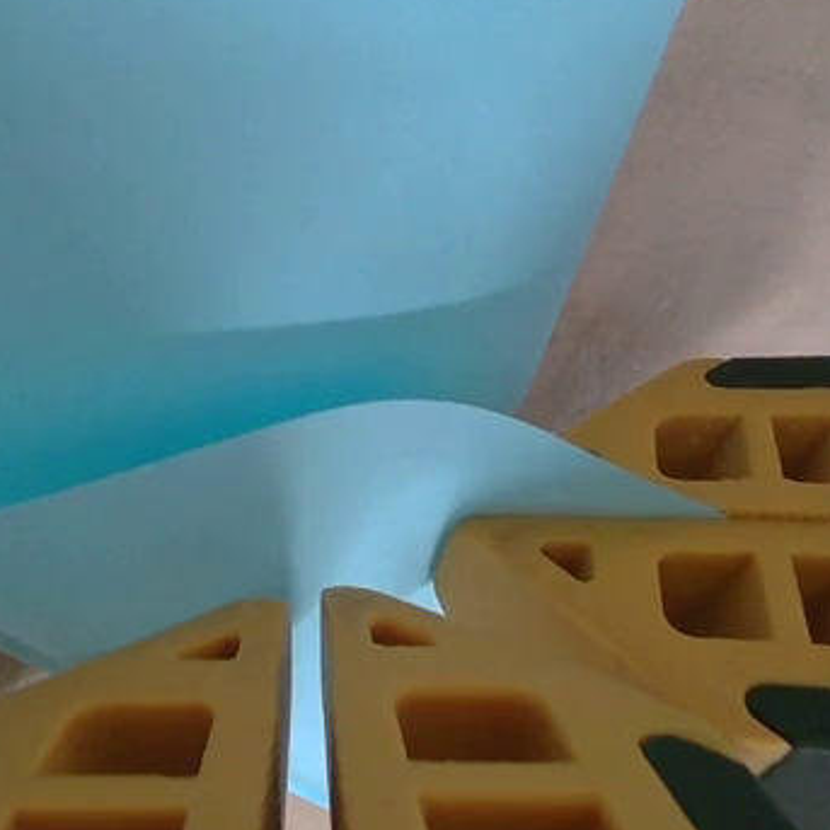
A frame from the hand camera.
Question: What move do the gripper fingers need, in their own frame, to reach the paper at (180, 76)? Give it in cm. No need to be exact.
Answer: 1 cm to the left, 5 cm up and 0 cm forward, gripper frame.

